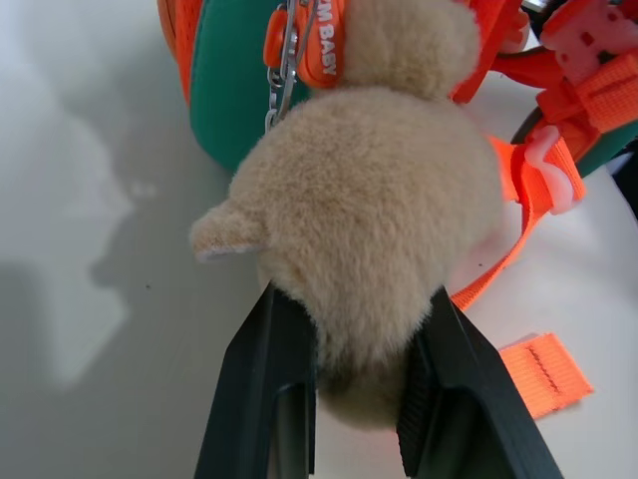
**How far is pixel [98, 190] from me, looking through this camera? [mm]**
166 millimeters

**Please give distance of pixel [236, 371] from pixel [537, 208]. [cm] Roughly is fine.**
12 centimeters

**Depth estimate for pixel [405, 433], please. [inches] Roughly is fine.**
3 inches

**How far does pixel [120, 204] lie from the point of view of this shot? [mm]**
165 millimeters

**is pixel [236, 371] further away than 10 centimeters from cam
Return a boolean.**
False

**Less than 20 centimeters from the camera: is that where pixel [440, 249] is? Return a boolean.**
True

